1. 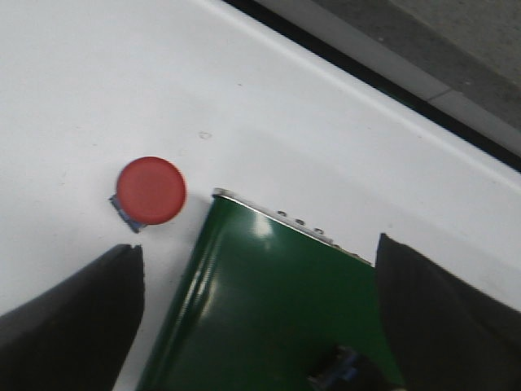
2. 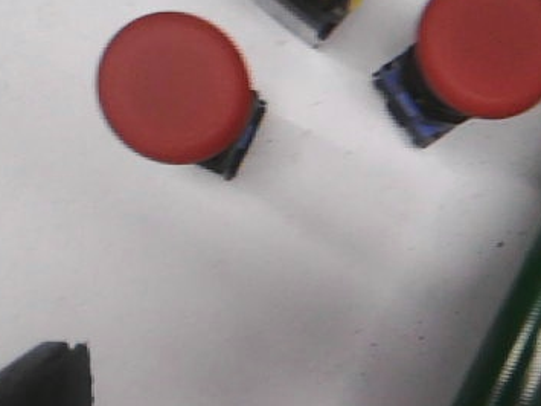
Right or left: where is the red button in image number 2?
Left
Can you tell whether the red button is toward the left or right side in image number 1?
Left
